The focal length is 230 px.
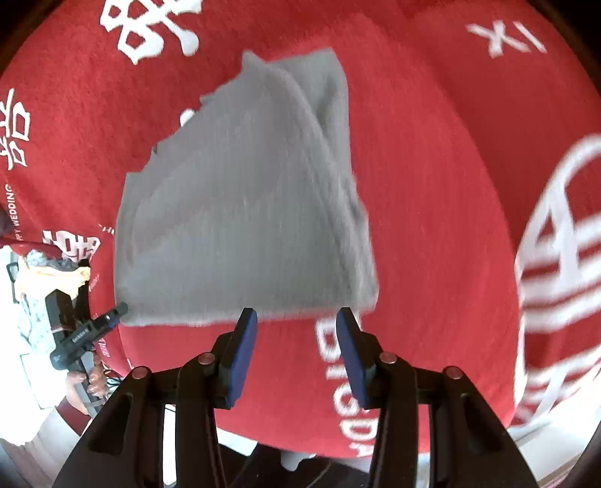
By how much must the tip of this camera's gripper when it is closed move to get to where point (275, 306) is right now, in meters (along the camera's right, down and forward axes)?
(-0.015, 0.000, 0.033)

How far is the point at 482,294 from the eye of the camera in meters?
0.109

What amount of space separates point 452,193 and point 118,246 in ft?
1.450

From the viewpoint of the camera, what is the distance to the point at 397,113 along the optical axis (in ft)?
0.450

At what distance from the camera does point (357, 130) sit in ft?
0.488

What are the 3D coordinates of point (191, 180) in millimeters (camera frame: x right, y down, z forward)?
(-104, -75, 206)

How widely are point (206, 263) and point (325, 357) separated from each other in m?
0.129

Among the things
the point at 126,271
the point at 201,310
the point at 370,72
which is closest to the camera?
the point at 370,72

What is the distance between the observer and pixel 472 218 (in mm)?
115

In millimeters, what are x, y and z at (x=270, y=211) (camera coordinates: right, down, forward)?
(-17, -31, 160)

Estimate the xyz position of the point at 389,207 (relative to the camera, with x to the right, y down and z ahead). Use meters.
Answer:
(0.061, -0.031, 0.137)

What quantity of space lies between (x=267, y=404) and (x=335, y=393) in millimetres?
79

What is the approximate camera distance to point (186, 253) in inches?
8.27

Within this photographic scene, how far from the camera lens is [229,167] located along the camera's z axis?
7.07 inches

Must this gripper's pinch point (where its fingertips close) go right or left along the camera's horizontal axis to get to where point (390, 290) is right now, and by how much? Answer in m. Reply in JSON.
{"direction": "right", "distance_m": 0.058}

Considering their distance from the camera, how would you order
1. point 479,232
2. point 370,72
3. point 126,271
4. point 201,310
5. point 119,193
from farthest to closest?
point 119,193 → point 126,271 → point 201,310 → point 370,72 → point 479,232

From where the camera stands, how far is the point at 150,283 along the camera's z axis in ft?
0.830

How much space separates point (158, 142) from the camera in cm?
30.1

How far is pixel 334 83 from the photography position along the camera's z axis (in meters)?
0.144

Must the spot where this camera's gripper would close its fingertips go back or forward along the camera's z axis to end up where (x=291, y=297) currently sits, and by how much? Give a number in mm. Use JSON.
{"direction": "forward", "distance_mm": 26}

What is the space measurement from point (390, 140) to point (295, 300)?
0.131 m

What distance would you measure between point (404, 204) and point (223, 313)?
0.167 metres

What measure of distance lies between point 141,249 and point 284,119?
0.799 ft

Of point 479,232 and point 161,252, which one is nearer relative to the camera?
point 479,232

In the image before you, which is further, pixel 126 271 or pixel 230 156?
pixel 126 271

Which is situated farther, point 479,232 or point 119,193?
point 119,193

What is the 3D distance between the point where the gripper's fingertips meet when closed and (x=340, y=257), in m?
0.044
